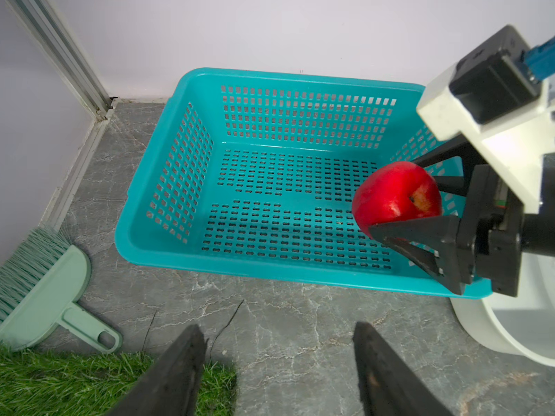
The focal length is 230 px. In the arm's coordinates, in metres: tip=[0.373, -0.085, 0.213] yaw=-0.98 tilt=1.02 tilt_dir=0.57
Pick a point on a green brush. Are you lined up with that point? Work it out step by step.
Green brush: pixel (27, 288)
Where the gripper would land if lowered vertically: (267, 350)
Error right in the image ≈ -0.292 m
Error up in the image ≈ 0.061 m
Image right, in the arm's axes = (cos(yaw), sin(yaw)) = (cos(-0.98), sin(-0.98)) = (0.557, -0.830)
Image up, in the arm's axes = (-sin(yaw), cos(yaw)) = (0.830, 0.557)
Move = error right · image right + error up · image up = -0.292 · (0.557, -0.830) + 0.061 · (0.830, 0.557) = (-0.112, 0.276) m
Target = tip + move = (0.373, -0.085) + (-0.112, 0.276) = (0.261, 0.191) m
Length of the move = √((-0.112)² + 0.276²) = 0.298 m
Lined up (within 0.02 m)? 0.298 ≥ 0.02, so no
